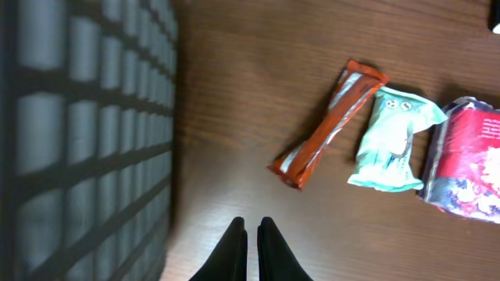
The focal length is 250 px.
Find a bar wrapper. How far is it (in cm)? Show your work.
Location: (362, 80)
Opposite edges: (282, 179), (371, 68)
Apparent span = √((371 - 282)² + (179 - 68)²) = 142 px
Actual span ≈ 17.0 cm
Depth = focal length × actual span / apparent span = 250 × 17.0 / 142 = 29.9 cm
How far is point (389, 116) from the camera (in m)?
0.28
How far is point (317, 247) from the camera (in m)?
0.33
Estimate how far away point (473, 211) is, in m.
0.27
